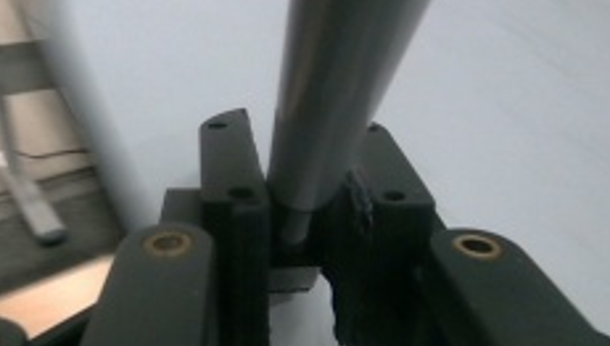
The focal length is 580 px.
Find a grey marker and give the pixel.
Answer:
(352, 46)

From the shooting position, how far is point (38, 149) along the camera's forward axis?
172.0 centimetres

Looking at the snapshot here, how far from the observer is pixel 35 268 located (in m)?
1.243

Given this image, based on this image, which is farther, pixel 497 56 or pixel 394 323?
pixel 497 56

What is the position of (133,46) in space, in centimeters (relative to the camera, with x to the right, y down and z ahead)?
(-3.8, -2.8, 12.6)

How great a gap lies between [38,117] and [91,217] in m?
0.666

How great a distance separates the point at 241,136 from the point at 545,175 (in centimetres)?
10.8

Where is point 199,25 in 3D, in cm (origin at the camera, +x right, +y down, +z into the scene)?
(-2.5, -3.5, 13.7)

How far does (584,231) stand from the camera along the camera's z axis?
0.175 metres

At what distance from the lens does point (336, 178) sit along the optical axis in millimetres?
88

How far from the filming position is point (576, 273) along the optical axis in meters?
0.166

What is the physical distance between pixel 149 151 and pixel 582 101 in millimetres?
150

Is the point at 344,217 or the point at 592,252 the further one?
the point at 592,252

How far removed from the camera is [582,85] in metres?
0.205

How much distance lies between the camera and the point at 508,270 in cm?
7.7

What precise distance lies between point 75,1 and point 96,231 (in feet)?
4.476

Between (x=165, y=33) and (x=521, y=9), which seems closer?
(x=165, y=33)

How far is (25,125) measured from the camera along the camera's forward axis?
1842mm
